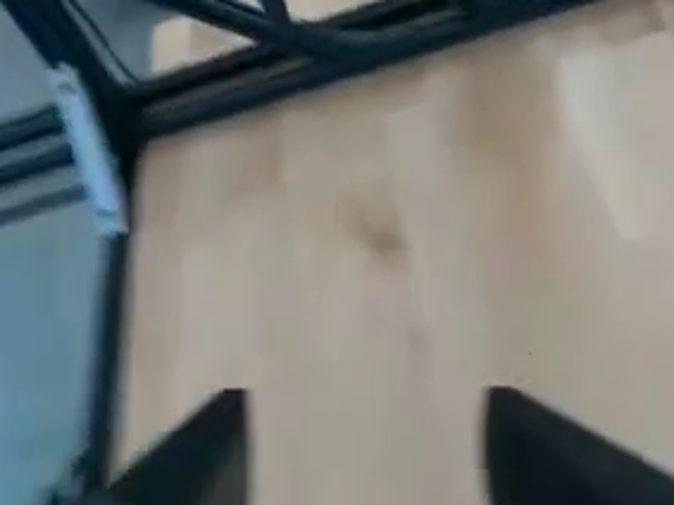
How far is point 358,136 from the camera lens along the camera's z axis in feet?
2.19

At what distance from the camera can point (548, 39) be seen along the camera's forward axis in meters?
0.67

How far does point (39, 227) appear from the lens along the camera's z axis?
6.734ft

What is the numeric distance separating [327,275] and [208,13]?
24.8cm

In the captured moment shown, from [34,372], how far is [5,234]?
19.91 inches

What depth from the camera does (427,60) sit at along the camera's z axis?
69.7 cm

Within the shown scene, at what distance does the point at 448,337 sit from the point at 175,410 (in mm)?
204

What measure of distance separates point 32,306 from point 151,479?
1.96m

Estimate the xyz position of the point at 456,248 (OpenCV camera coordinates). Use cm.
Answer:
(8.5, -0.2, 56.8)

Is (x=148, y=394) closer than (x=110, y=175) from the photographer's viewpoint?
Yes

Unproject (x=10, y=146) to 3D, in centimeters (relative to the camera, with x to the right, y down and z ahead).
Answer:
(-34.1, -11.1, 79.8)

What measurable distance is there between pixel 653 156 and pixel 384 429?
27.5cm

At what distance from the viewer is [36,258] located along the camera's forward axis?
1.98 metres

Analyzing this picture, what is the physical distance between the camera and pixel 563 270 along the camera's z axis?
0.53m

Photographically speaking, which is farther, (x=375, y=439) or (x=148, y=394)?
(x=148, y=394)

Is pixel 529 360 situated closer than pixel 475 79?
Yes

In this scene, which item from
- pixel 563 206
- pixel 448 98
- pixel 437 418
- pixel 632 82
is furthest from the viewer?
pixel 448 98

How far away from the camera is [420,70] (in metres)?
0.69

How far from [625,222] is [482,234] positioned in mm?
96

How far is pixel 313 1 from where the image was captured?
2.621 ft

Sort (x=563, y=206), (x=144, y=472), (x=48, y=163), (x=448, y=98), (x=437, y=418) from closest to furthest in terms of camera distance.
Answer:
(x=144, y=472) < (x=437, y=418) < (x=563, y=206) < (x=448, y=98) < (x=48, y=163)

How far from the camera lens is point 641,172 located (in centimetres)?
55.9

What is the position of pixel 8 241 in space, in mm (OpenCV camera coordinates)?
(-891, -29, 2056)
